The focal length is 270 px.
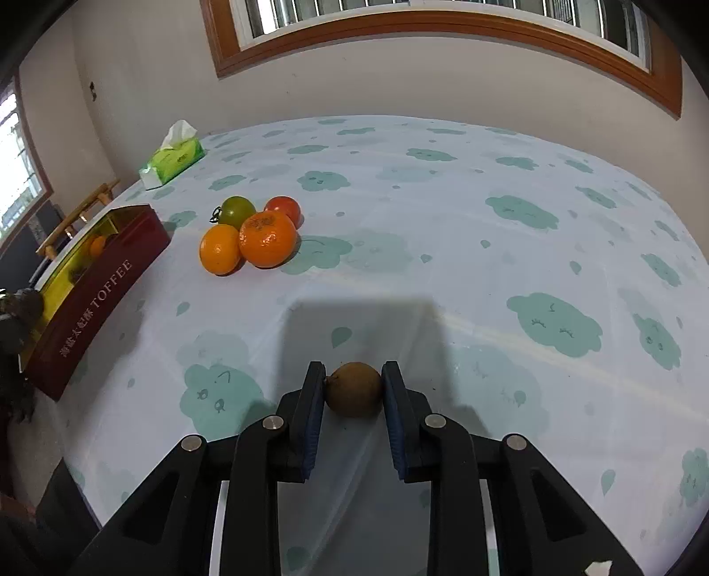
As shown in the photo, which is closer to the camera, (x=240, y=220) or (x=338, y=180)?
(x=240, y=220)

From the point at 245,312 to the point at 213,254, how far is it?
5.3 cm

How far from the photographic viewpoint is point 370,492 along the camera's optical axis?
3.70 inches

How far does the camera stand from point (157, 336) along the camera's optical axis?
0.17 metres

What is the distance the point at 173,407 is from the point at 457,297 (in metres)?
0.18

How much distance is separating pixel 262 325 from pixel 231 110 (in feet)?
3.67

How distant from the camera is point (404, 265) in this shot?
176mm

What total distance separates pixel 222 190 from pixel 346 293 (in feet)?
0.89

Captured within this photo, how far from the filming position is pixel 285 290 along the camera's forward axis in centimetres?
17.6

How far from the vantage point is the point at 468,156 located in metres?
0.29

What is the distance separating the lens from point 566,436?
9.0 centimetres

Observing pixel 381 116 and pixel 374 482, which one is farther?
pixel 381 116

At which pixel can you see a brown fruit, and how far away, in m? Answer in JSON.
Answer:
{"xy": [353, 389], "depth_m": 0.106}

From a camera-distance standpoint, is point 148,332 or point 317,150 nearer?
point 148,332

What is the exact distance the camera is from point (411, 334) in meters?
0.14

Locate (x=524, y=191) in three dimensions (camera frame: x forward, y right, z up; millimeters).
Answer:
(228, 180, 115)

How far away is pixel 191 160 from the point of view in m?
0.46

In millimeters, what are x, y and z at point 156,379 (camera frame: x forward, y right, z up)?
(141, -130, -52)
